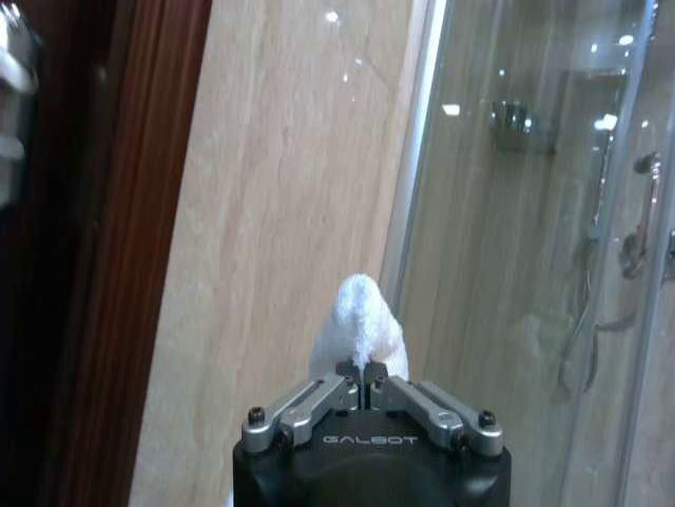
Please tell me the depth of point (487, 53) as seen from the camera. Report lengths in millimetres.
It's roughly 723 millimetres from the lens.
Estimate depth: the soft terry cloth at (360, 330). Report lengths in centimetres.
I'd say 17.4 centimetres.
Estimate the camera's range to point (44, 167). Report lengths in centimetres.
About 33.2 centimetres.
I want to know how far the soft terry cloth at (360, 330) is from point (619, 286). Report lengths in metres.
0.560 metres
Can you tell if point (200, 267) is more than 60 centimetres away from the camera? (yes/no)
no
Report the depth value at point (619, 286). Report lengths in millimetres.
The depth is 538 millimetres.
